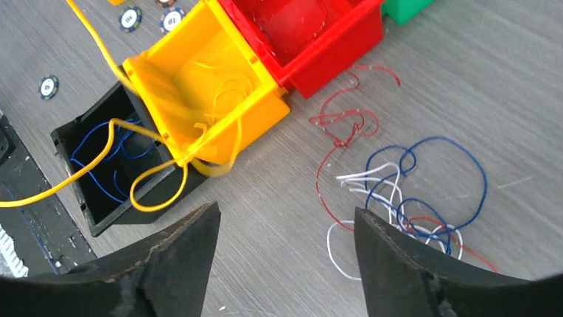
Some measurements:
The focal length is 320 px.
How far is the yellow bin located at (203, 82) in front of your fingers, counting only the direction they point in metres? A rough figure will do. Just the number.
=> 0.26
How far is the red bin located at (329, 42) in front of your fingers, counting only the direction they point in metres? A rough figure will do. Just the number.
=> 0.18
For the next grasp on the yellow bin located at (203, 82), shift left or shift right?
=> left
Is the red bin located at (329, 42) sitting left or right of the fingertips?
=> right
